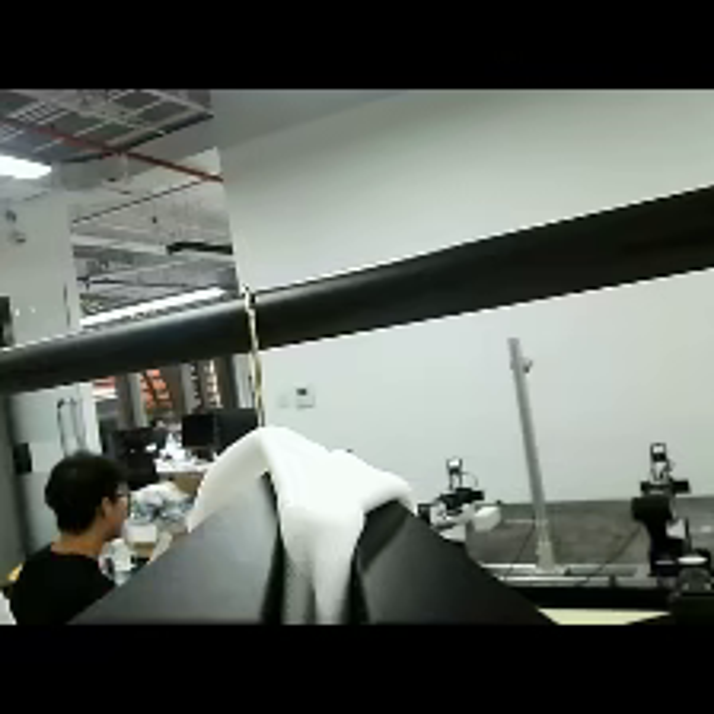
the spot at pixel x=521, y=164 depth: 3.34 meters
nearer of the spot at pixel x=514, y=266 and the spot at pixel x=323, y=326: the spot at pixel x=514, y=266
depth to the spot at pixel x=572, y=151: 3.24 meters
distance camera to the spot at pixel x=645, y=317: 3.07 meters
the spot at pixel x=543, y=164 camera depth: 3.29 meters
